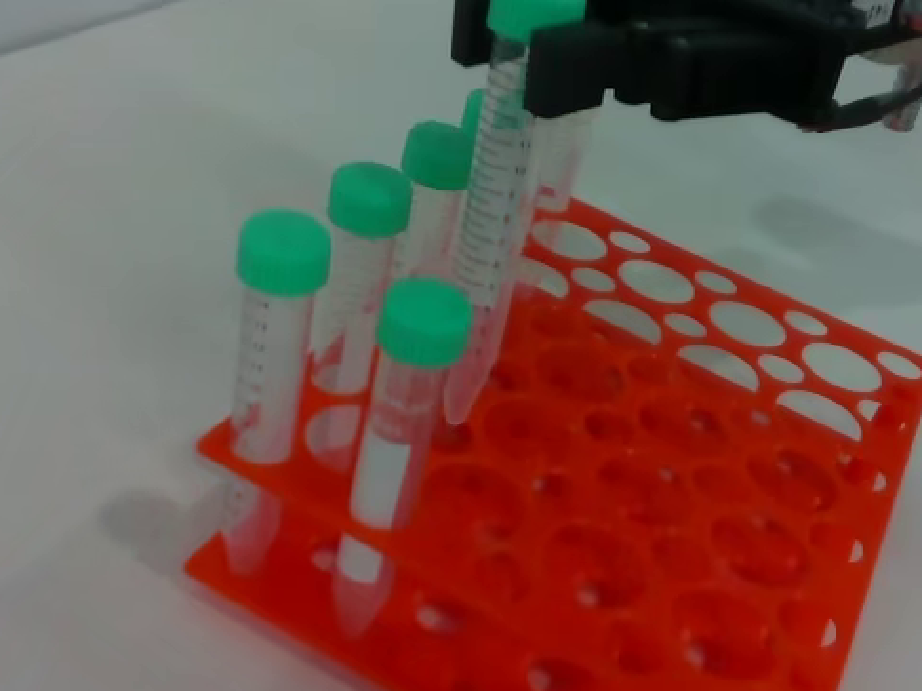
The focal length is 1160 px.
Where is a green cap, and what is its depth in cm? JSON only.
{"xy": [284, 246], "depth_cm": 25.8}
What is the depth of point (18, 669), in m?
0.289
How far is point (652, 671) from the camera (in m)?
0.277
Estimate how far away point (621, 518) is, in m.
0.310
